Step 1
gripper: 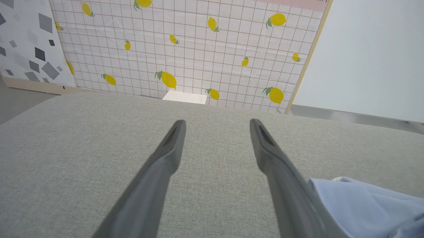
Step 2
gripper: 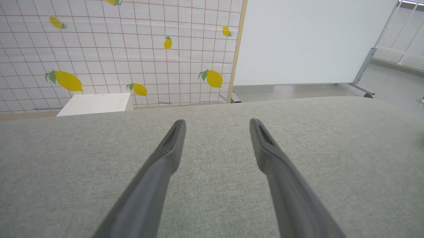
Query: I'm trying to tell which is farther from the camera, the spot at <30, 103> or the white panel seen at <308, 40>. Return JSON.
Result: {"value": "white panel seen at <308, 40>"}
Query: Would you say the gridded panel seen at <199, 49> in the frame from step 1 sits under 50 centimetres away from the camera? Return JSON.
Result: {"value": false}
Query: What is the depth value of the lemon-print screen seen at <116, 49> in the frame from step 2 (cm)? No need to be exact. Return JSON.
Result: {"value_cm": 58}
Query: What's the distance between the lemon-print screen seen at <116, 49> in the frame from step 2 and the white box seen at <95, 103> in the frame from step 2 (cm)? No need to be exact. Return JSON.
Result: {"value_cm": 22}
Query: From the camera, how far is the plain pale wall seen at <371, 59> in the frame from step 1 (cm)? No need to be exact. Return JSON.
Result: {"value_cm": 90}
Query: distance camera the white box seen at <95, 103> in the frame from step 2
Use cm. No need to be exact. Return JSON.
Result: {"value_cm": 61}
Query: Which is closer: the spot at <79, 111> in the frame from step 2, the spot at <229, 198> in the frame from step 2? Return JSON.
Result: {"value": "spot at <229, 198> in the frame from step 2"}
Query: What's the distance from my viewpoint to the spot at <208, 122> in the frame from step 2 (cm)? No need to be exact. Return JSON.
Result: {"value_cm": 24}
